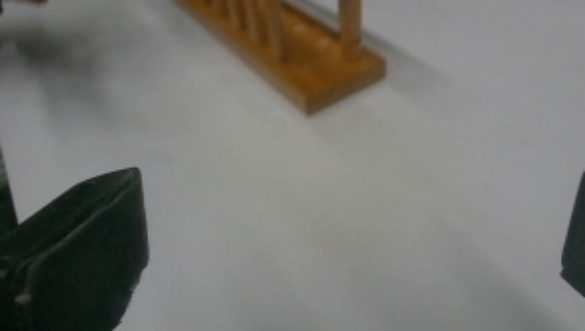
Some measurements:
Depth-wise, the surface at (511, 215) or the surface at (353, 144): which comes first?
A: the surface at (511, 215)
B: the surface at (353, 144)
A
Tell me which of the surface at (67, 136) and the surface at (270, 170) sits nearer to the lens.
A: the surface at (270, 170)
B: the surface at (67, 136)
A
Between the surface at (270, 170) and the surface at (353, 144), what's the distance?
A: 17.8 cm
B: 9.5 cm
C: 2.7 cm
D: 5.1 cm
D
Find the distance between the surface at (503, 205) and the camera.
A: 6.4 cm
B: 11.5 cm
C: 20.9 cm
C
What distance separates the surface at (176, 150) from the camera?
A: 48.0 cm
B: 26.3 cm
B
